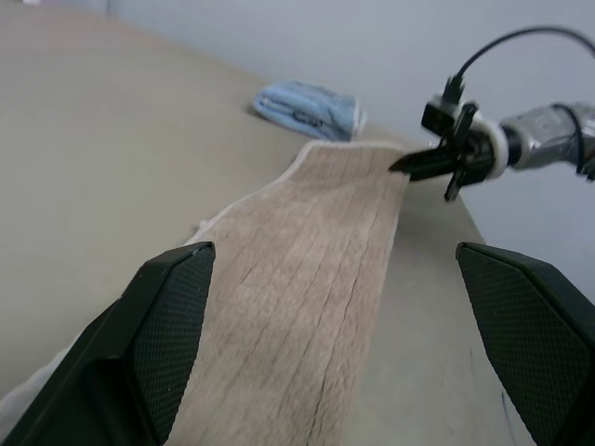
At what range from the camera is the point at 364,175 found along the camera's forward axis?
0.369 metres

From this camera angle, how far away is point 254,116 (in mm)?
472

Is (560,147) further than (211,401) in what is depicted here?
Yes

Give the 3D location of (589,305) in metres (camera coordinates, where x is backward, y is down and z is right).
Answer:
(-0.066, 0.015, 0.053)

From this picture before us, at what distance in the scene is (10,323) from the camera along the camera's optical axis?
14.6cm

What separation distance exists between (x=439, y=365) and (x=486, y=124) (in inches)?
9.74

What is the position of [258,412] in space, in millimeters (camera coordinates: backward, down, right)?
(-145, 76, -15)

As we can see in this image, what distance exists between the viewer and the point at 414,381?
195 mm

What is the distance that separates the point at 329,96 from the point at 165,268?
46.4 centimetres

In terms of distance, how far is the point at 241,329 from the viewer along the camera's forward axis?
0.175m

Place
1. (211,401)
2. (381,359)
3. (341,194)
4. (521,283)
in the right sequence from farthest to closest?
(341,194) → (381,359) → (211,401) → (521,283)

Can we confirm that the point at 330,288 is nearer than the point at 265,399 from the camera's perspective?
No

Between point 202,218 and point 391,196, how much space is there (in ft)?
0.599

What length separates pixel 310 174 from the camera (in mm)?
354

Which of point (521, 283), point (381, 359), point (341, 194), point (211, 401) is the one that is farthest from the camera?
point (341, 194)

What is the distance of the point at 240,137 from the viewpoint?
0.394 metres

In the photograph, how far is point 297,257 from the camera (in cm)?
23.5

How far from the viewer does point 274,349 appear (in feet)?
0.565

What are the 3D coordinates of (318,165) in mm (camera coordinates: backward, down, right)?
(-372, -59, 21)

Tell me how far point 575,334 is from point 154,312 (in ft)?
0.239

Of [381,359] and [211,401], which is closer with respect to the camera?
[211,401]

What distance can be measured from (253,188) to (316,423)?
0.642ft

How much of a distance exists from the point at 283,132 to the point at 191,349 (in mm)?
407
